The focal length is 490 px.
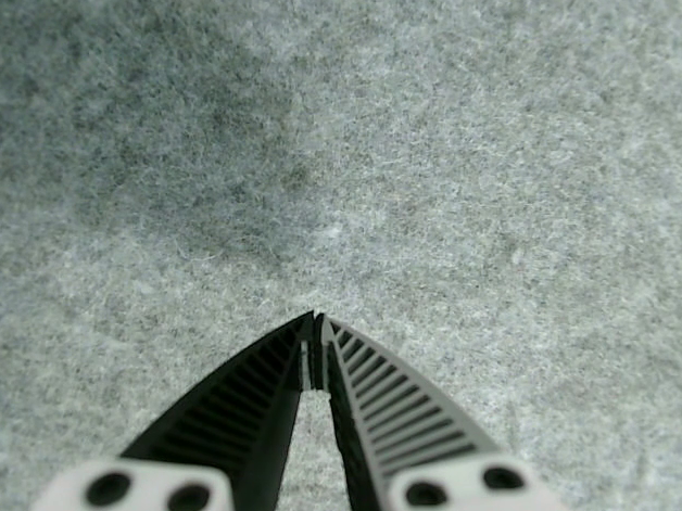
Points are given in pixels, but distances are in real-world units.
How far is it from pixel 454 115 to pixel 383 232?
38 millimetres

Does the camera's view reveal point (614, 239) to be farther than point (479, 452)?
Yes

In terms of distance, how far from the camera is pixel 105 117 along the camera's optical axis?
0.436 ft

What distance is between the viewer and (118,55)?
0.426ft

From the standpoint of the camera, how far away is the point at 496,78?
138 millimetres

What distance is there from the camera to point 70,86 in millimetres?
130

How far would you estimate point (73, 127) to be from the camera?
13.3cm

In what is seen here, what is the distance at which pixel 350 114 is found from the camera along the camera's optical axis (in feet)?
0.450

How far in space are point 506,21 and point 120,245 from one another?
124mm

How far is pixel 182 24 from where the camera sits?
12.9cm

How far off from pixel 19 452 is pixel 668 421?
20.8 centimetres

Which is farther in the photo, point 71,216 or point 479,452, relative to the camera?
point 71,216

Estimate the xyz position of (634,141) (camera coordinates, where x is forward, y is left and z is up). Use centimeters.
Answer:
(14.4, -8.4, 3.3)

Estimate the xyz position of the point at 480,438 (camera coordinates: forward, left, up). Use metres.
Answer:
(0.085, -0.024, -0.031)

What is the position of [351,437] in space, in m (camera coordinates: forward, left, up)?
(0.094, -0.002, -0.034)

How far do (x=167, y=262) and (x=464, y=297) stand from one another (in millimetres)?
89

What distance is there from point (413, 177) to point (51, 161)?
100mm

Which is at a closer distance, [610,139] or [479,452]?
[479,452]

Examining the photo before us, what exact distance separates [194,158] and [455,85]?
0.247 feet

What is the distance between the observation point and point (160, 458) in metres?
0.080

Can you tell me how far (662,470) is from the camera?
170 mm
